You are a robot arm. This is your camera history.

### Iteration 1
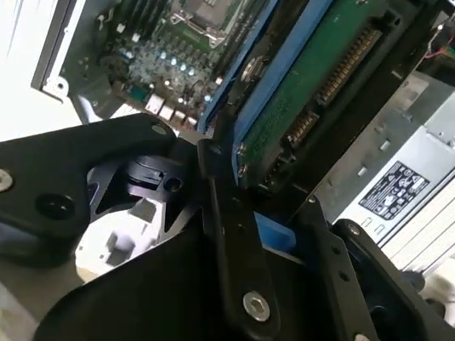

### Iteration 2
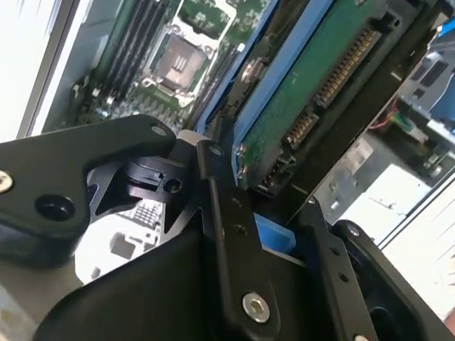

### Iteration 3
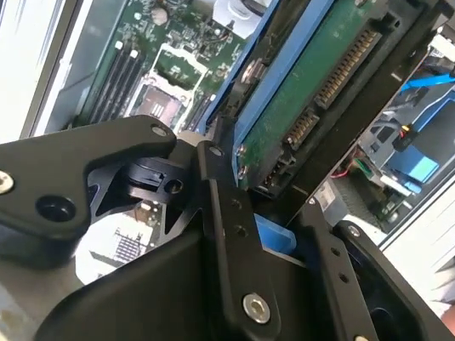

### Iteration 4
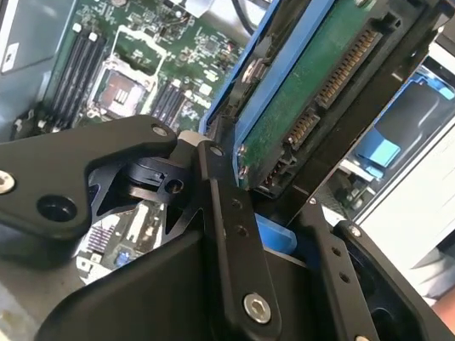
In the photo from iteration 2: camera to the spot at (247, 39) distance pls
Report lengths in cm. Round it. I'd say 43 cm.
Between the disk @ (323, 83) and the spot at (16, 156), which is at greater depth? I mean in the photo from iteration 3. The disk @ (323, 83) is the more distant one.
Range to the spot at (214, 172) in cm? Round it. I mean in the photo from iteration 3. I'd say 10 cm.
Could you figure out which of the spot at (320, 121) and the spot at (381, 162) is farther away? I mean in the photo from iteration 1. That's the spot at (381, 162).
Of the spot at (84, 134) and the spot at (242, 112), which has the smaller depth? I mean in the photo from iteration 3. the spot at (84, 134)
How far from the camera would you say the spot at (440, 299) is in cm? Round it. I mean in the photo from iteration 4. It's 90 cm away.
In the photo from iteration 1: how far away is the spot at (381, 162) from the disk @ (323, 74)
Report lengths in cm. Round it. The distance is about 30 cm.
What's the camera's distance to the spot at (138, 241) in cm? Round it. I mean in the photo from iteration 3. Depth: 62 cm.
